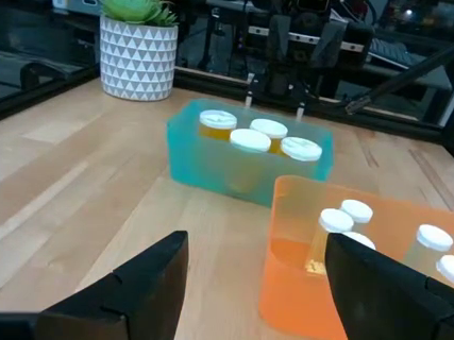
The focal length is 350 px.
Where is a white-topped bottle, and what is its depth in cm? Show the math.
Pixel: (353, 207)
Edges: (341, 206), (368, 223)
Size in pixels = sqrt((368 - 341)**2 + (223 - 206)**2) = 32 px
Real size ~ 2.5 cm
Distance = focal length * real size / size in pixels = 350 * 2.5 / 32 = 27.3 cm
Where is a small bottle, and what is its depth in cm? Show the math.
Pixel: (216, 119)
Edges: (199, 122), (235, 127)
Size in pixels = sqrt((235 - 199)**2 + (127 - 122)**2) = 36 px
Real size ~ 4.3 cm
Distance = focal length * real size / size in pixels = 350 * 4.3 / 36 = 41.8 cm
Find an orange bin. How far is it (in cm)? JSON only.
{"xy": [296, 302], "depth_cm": 23.1}
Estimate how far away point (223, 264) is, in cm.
30.2
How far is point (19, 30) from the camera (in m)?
2.501
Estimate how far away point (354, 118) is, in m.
0.707
